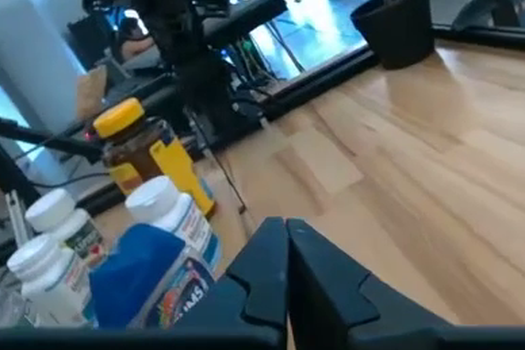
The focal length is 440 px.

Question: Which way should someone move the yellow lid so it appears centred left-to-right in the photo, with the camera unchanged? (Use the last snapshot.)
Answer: right

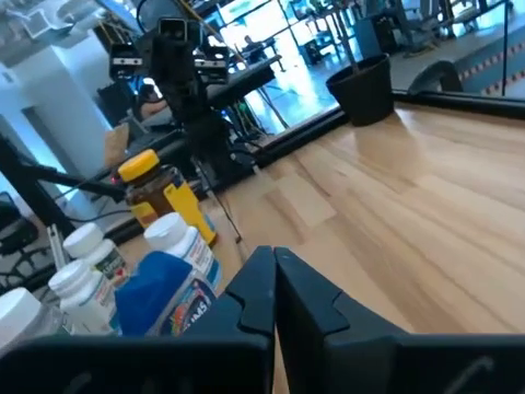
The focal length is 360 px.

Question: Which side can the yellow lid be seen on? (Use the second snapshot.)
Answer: left

